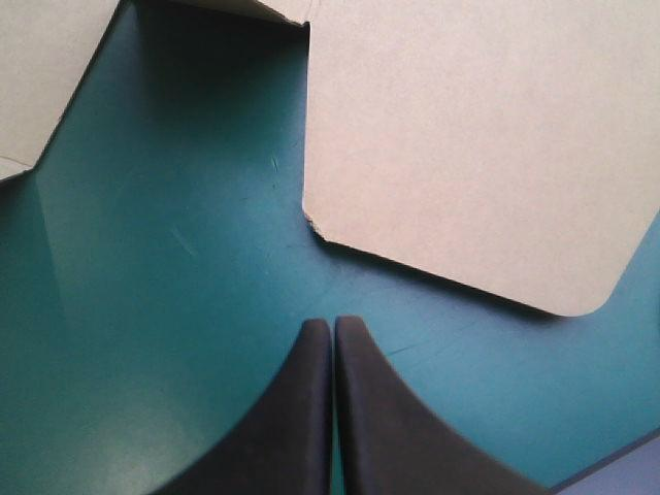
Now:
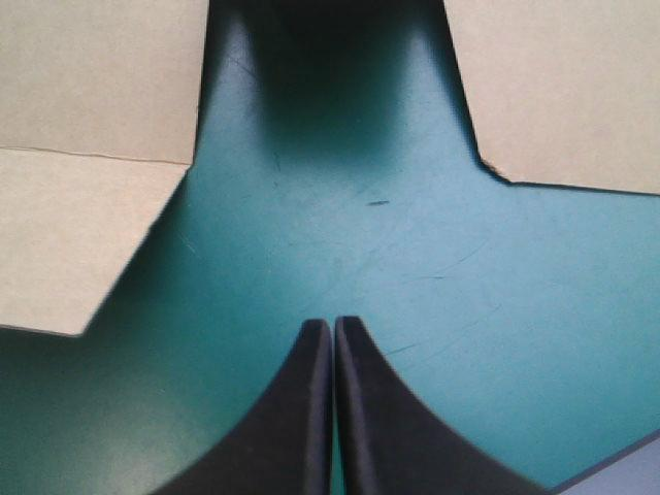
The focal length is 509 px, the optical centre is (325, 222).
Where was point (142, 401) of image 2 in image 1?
[141, 403]
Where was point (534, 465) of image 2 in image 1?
[531, 466]
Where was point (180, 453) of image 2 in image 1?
[179, 454]
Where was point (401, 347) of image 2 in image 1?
[399, 348]
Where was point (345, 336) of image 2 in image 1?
on the gripper
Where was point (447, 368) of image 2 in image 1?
[444, 370]
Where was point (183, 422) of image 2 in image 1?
[181, 423]
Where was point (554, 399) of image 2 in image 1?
[550, 400]
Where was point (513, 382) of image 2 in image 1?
[509, 383]
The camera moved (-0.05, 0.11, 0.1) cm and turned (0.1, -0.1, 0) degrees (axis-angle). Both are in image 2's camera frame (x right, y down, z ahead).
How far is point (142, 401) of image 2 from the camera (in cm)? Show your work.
Same point in image 1: (141, 403)
Lens distortion: small
With the camera's turn undone = (141, 403) rotated by (-0.1, 0.1, 0) degrees = (142, 404)
Shift in y = 404 − 401 = 3 px, too small to triangulate
Depth ≈ 20.4 cm
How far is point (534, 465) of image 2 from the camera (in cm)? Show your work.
Same point in image 1: (531, 466)
Lens distortion: small
With the camera's turn undone = (531, 466) rotated by (-0.1, 0.1, 0) degrees = (532, 467)
Shift in x = 532 − 534 = -2 px, too small to triangulate
Depth ≈ 19.3 cm
